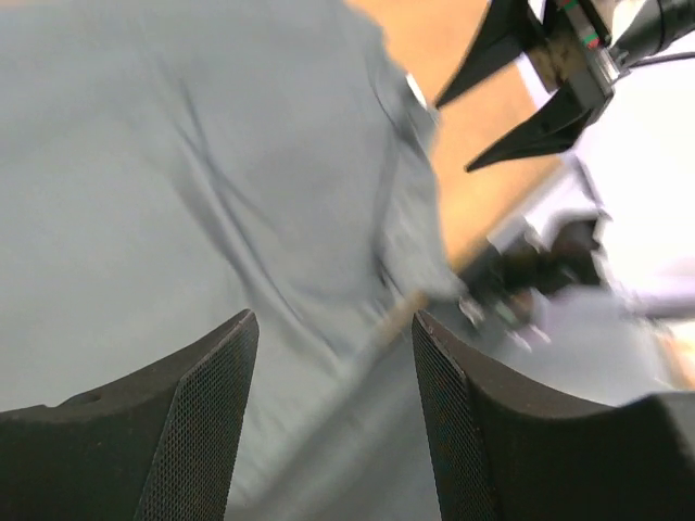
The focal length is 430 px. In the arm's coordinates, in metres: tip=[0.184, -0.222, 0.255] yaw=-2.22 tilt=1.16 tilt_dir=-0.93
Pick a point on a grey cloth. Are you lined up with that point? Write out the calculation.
Grey cloth: pixel (213, 157)
Spot straight below the gripper: (182, 338)
Offset right in the image: about 0.013 m
Offset up in the image: about 0.159 m
Image right, in the arm's axes = (cos(yaw), sin(yaw)) = (cos(-2.22), sin(-2.22)) = (-0.605, -0.797)
Image up, in the arm's axes = (-sin(yaw), cos(yaw)) = (0.797, -0.605)
Move = offset right * image right + offset up * image up = 0.013 * (-0.605, -0.797) + 0.159 * (0.797, -0.605) = (0.119, -0.107) m
Target = tip + move = (0.184, -0.222) + (0.119, -0.107) = (0.303, -0.329) m
Distance to move = sqrt(0.119^2 + (-0.107)^2) = 0.160 m
Lined up (within 0.02 m)? 0.160 >= 0.02, so no
